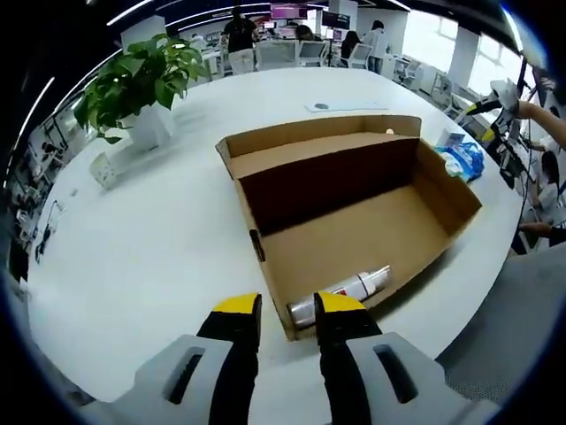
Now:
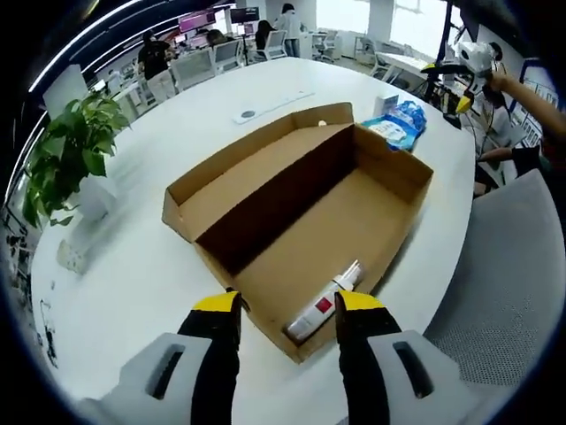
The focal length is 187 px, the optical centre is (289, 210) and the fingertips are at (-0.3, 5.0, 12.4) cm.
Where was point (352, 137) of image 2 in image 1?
[415, 150]
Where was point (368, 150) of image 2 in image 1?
[426, 167]
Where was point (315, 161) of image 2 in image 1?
[375, 158]
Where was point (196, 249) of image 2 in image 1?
[237, 188]
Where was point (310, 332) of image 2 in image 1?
[312, 321]
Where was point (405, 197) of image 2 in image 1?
[447, 226]
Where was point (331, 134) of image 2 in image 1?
[396, 138]
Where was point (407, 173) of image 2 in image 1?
[456, 202]
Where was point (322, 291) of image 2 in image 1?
[342, 282]
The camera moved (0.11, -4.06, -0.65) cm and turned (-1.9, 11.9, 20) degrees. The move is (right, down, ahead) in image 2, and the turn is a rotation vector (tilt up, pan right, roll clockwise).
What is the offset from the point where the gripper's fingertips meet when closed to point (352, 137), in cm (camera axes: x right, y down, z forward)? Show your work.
In image 1: (415, 150)
Lens distortion: too large to triangulate
Depth by eye ≈ 28.4 cm
Right of the camera ≈ 10.6 cm
Down from the camera ≈ -12.1 cm
Offset = (right, down, depth) - fingertips = (10.6, -12.1, 28.4) - (-0.3, 5.0, 12.4) = (10.9, -17.1, 16.0) cm
Is that point where the fingertips would close? no
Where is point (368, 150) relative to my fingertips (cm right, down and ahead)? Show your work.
In image 1: (426, 167)
Lens distortion: too large to triangulate
Depth by eye ≈ 28.1 cm
Right of the camera ≈ 13.2 cm
Down from the camera ≈ -10.0 cm
Offset = (right, down, depth) - fingertips = (13.2, -10.0, 28.1) - (-0.3, 5.0, 12.4) = (13.5, -15.0, 15.7) cm
Is that point where the fingertips would close? no
